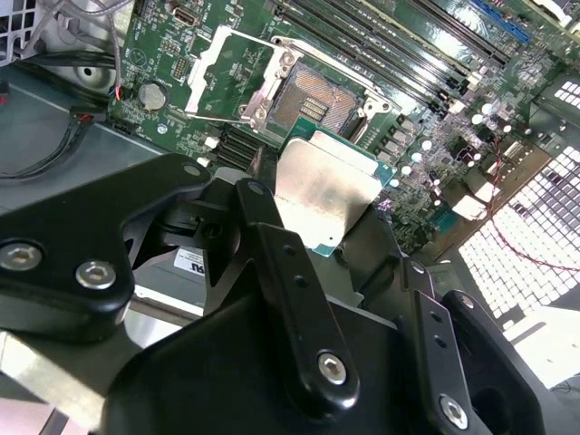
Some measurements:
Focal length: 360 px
(1) At what distance from the camera does the cpu at (326, 188) appear?
Solution: roughly 6 inches
(2) distance from camera to the point at (96, 415)?
Solution: roughly 2 inches
(3) Depth to the point at (536, 16), please.
Solution: roughly 7 inches
(4) Of the point at (449, 156) and the point at (522, 396), which sits deeper in the scene?
Solution: the point at (449, 156)
